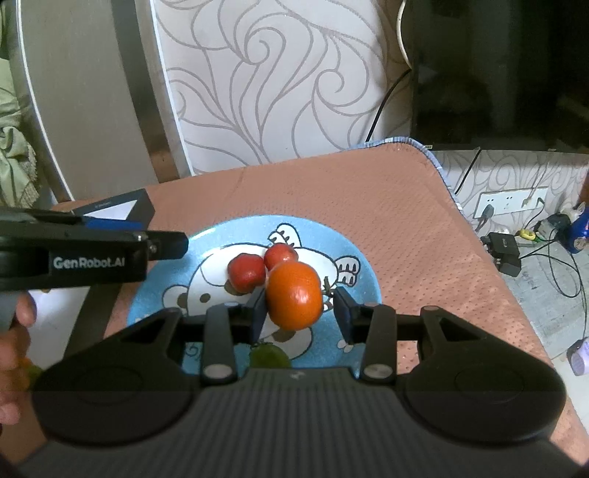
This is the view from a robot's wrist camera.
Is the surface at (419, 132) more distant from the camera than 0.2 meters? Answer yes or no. Yes
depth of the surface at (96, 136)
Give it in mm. 430 millimeters
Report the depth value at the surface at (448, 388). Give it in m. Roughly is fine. 0.04 meters
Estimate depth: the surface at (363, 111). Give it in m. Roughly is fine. 0.51 meters
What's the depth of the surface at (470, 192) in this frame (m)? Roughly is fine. 0.64 meters
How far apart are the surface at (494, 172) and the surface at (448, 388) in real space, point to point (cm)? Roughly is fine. 77 centimeters
